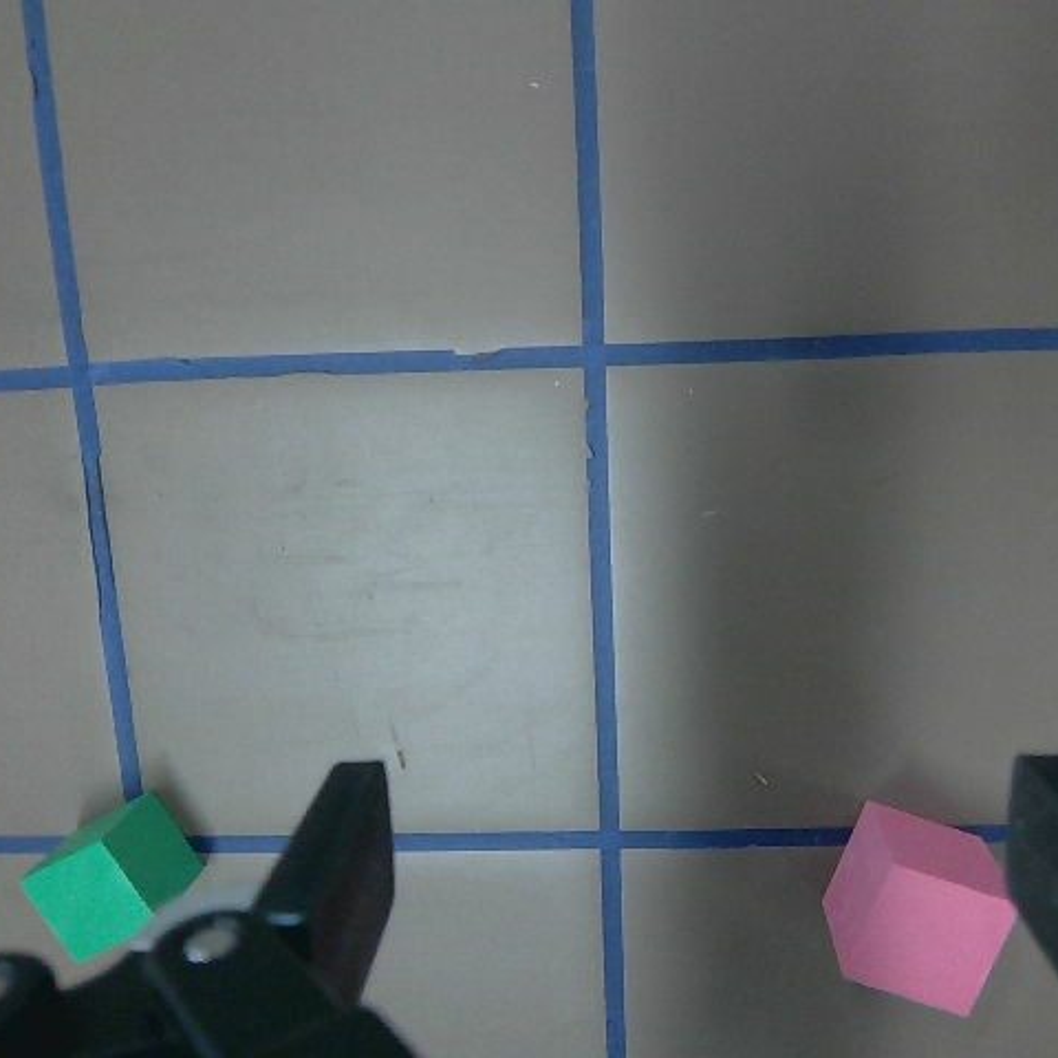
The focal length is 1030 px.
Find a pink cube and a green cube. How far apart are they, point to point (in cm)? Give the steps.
Pink cube: at (918, 904), depth ≈ 44.4 cm
Green cube: at (100, 887), depth ≈ 46.9 cm
Gap in the image plane ≈ 36.6 cm
Depth gap = 46.9 - 44.4 = 2.5 cm
Straight-line distance = √(gap in the image plane² + depth gap²) = √(36.6² + 2.5²) = 36.7 cm
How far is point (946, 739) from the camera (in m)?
0.495
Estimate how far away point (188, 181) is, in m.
0.457
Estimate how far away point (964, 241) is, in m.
0.450
